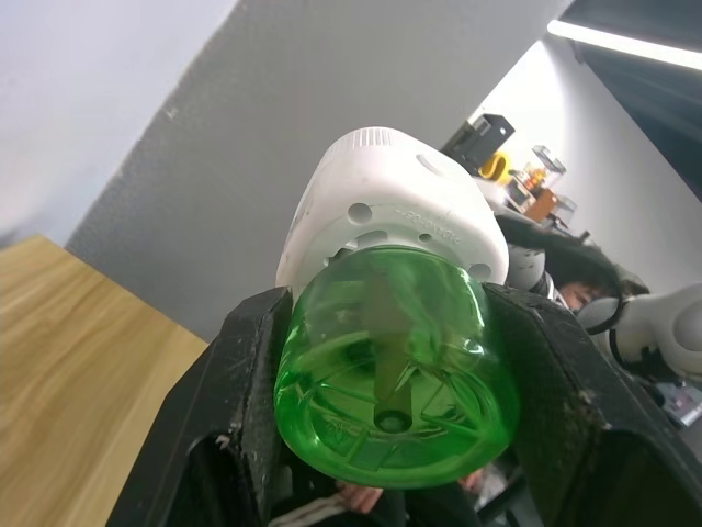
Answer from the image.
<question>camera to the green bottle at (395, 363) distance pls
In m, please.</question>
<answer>0.075 metres</answer>
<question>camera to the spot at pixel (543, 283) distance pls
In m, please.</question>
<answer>0.270 metres</answer>
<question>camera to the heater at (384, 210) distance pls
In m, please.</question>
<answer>0.098 metres</answer>
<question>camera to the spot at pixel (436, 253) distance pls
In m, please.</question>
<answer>0.102 metres</answer>
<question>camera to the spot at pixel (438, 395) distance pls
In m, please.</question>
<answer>0.078 metres</answer>
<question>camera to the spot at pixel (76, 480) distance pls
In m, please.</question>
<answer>0.317 metres</answer>
